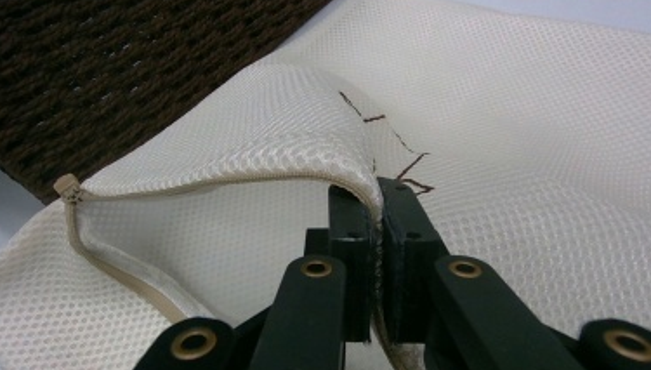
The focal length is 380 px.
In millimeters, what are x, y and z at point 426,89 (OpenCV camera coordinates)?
(69, -65, 255)

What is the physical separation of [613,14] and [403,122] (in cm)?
19.6

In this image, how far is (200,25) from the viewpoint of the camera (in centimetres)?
25.6

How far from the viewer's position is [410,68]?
27.2 centimetres

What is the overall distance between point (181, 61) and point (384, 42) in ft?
0.499

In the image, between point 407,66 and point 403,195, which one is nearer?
point 403,195

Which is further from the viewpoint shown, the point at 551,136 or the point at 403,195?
the point at 551,136

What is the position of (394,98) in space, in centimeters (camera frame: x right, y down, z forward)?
(4.7, -5.9, 25.6)

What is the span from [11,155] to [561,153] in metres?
0.295

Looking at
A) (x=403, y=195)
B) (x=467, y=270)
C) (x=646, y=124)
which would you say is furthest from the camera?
(x=646, y=124)

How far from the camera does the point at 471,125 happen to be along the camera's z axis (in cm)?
22.7

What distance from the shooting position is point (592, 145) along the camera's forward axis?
20.4 cm

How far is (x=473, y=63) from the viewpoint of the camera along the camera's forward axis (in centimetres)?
26.2

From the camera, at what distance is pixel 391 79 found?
0.268 m

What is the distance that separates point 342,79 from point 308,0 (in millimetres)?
103

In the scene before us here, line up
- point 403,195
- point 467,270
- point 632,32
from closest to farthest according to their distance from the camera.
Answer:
point 467,270 → point 403,195 → point 632,32

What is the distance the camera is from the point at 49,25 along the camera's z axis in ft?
0.634

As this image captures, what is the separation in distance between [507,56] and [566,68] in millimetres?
38

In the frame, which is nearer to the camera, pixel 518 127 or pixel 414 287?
pixel 414 287

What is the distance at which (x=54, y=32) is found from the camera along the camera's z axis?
0.195 metres

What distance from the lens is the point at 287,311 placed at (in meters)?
0.060

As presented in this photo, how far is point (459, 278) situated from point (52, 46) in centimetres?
22.8

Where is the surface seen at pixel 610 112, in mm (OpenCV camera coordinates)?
(166, -43, 215)
